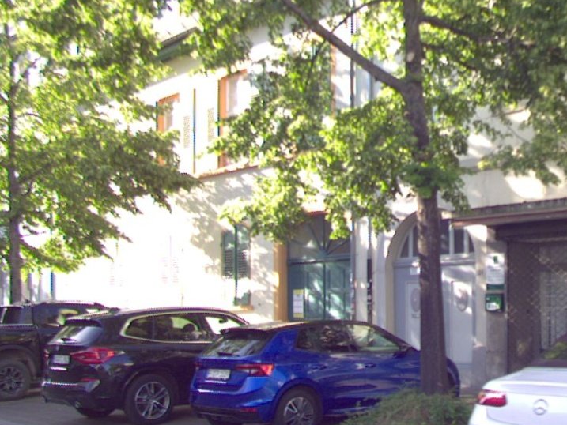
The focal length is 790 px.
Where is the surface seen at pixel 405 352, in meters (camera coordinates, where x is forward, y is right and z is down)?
(10.65, 1.66, 1.87)

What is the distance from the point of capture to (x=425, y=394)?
894 cm

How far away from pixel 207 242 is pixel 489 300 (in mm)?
9906

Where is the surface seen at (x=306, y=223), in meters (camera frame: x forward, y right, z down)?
(11.13, 0.33, 0.14)

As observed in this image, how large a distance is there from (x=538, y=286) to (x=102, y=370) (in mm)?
7809

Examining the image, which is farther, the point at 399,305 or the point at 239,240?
the point at 239,240

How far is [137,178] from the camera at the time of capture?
18.0m

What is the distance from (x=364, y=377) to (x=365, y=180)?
3617 millimetres

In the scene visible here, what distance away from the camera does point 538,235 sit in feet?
44.4

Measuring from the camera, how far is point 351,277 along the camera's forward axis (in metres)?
17.8

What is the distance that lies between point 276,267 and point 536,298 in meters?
7.53

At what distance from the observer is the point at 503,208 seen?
47.0 ft

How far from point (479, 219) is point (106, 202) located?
10076 millimetres

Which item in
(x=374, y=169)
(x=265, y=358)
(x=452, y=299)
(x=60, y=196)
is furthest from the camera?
(x=60, y=196)

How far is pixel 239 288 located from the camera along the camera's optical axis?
20.7 metres

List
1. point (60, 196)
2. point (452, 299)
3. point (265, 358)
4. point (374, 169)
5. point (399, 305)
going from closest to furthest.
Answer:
point (265, 358) < point (374, 169) < point (452, 299) < point (399, 305) < point (60, 196)

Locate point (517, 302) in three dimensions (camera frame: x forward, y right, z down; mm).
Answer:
(14017, 4287, 1594)

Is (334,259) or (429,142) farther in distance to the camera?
(334,259)

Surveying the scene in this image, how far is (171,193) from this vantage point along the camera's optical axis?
19756 millimetres

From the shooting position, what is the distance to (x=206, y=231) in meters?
22.1

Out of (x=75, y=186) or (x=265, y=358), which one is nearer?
(x=265, y=358)

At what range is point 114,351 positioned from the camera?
11448mm

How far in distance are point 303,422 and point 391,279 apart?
297 inches
